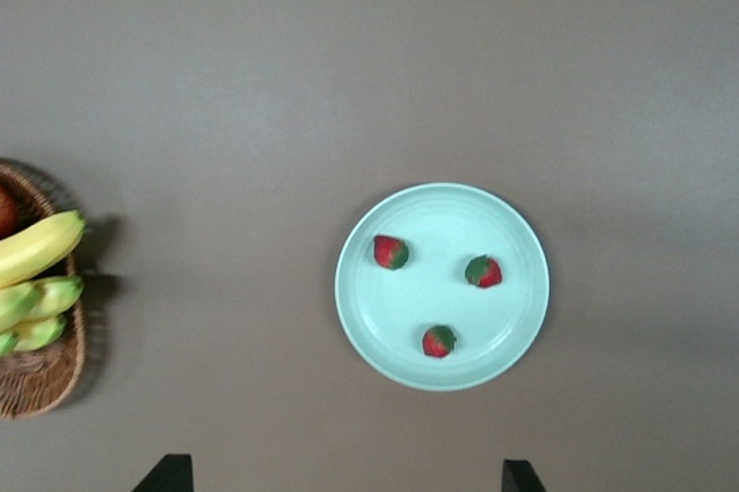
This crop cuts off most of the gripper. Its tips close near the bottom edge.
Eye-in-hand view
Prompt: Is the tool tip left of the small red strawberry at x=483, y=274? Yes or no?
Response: Yes.

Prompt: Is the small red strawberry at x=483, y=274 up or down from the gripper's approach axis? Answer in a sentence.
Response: In the gripper's own frame, the vertical direction toward the small red strawberry at x=483, y=274 is up.

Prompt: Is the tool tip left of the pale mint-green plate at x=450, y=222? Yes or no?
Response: Yes.

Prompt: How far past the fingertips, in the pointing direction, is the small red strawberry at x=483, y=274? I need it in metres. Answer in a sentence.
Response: Along the gripper's pointing direction, the small red strawberry at x=483, y=274 lies ahead of the fingertips by 0.331 metres.

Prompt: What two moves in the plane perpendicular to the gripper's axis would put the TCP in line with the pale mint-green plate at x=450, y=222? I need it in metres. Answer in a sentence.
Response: In the gripper frame, pointing the fingers straight at the pale mint-green plate at x=450, y=222 calls for a shift of 0.076 metres to the right and 0.097 metres up.

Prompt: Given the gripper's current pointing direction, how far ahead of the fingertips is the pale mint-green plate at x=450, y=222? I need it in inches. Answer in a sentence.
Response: Only counting the approach direction, the pale mint-green plate at x=450, y=222 is forward of the fingertip plane by 13.6 inches.

